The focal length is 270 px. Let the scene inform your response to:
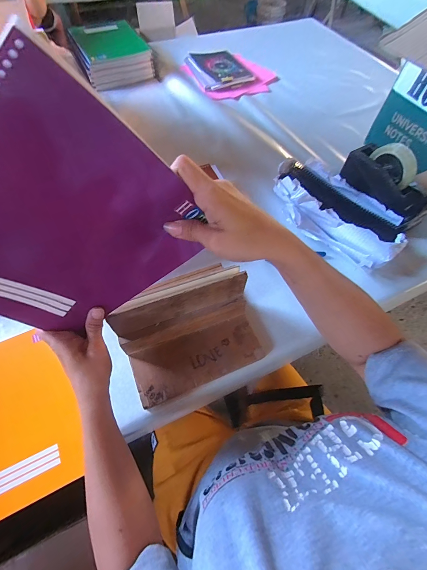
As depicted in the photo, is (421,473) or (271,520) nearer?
(421,473)

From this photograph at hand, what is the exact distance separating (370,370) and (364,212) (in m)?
0.441

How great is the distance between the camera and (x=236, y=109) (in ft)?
2.667

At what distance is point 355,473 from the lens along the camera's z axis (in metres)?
0.229

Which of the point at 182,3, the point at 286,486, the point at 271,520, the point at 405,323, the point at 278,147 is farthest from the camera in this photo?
the point at 182,3

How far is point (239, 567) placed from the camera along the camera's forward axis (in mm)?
204

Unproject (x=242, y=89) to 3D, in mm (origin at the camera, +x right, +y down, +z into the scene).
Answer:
(93, -623, 865)

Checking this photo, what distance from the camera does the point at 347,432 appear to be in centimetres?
26.7

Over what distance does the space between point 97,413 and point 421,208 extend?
0.673m

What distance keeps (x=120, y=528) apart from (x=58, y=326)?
0.755ft

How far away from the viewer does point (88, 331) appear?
1.111ft

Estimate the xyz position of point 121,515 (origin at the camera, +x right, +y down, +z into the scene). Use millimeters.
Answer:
(-100, 250, 294)

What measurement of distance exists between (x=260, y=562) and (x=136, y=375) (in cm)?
28.7

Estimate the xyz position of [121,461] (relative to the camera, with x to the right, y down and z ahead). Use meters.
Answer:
(-0.109, 0.210, 0.323)

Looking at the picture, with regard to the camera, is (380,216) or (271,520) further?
(380,216)

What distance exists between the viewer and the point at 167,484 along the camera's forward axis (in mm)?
493

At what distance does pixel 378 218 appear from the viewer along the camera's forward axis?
1.973 feet

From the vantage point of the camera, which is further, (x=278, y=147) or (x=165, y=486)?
(x=278, y=147)

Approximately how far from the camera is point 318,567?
18.1 centimetres

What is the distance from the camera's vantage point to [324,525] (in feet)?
0.669

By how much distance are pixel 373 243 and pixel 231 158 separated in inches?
16.17

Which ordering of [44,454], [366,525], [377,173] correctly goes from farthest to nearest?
[377,173], [44,454], [366,525]

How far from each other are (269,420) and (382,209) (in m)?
0.501
